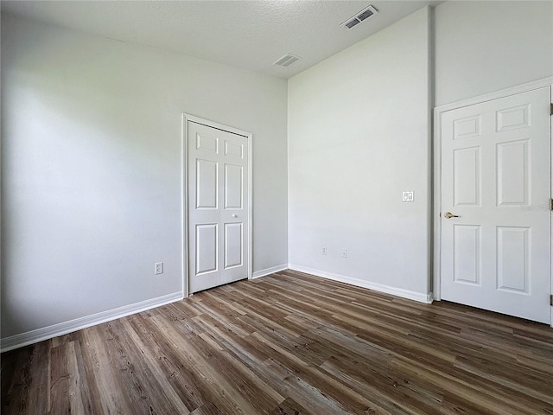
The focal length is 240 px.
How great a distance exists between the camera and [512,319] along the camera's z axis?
2.22 metres

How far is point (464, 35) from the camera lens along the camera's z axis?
245 cm

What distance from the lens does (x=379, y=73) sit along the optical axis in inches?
116

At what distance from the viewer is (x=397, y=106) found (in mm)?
2809

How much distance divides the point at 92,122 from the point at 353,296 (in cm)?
328

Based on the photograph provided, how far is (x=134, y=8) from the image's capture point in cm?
217

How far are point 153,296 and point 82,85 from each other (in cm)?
219

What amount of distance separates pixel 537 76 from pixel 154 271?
13.4 ft

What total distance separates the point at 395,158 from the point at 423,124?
442 mm

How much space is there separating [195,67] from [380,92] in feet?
7.51

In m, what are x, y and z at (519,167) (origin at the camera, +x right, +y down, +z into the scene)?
(2.21, -0.37, 2.21)

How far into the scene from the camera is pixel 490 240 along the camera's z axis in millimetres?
2373

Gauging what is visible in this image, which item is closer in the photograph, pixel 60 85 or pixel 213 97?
pixel 60 85

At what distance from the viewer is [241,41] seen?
2.81m

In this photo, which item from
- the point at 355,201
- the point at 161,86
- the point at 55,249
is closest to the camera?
the point at 55,249

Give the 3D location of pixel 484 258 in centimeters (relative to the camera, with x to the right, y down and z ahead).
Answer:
(205, 51, 240)

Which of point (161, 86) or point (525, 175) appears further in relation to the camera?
point (161, 86)

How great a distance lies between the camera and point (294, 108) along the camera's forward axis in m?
3.96

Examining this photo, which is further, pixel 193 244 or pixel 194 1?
pixel 193 244

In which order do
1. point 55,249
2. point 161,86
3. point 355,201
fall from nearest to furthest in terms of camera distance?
point 55,249
point 161,86
point 355,201

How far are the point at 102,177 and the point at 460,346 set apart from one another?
11.1 feet

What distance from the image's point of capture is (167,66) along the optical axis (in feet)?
9.12

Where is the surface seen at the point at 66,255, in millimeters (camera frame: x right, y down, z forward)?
(-1882, 429, 2176)
